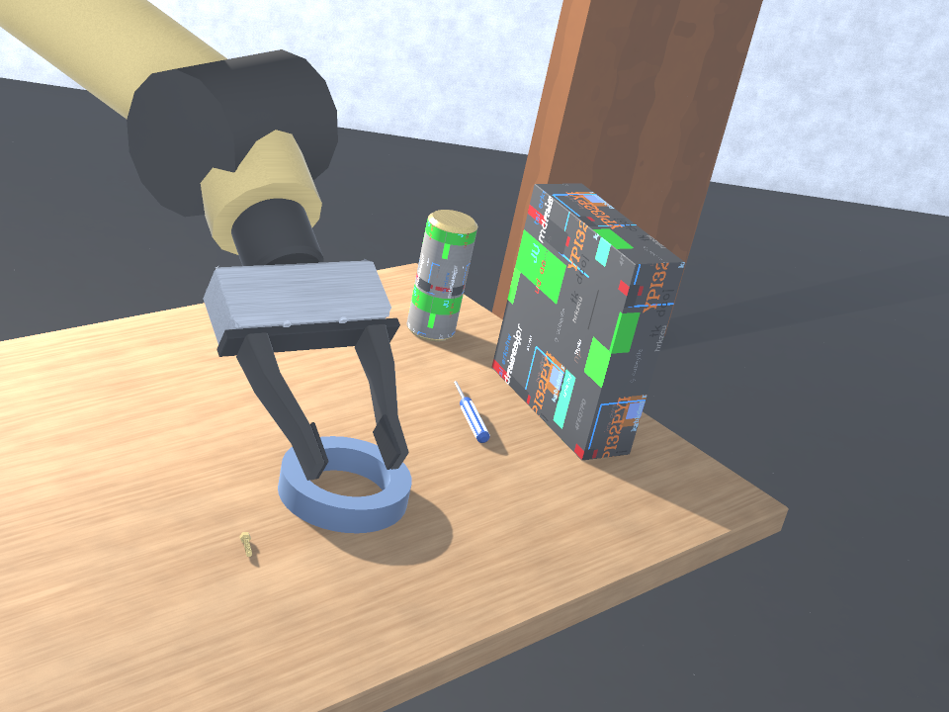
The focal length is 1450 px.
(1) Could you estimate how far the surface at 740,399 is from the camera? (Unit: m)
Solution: 3.4 meters
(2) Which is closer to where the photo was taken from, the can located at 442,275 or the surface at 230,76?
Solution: The surface at 230,76
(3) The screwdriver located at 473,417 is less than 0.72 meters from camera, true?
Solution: No
